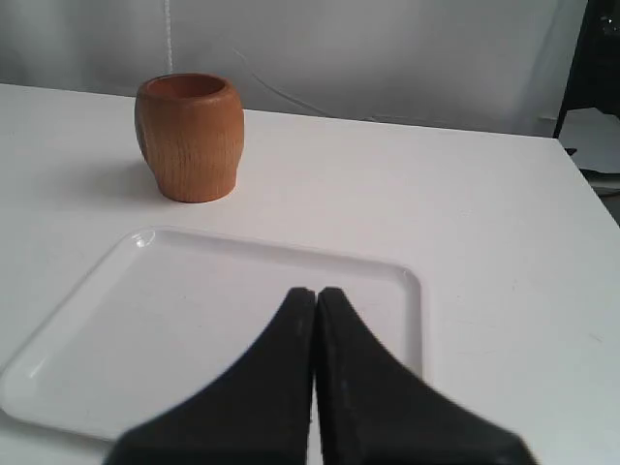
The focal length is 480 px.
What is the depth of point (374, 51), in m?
0.742
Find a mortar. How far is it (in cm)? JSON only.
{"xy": [189, 139], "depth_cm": 43.8}
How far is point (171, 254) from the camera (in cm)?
42.2
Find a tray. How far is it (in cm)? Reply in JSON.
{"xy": [108, 310], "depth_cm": 36.3}
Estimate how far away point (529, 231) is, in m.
0.489
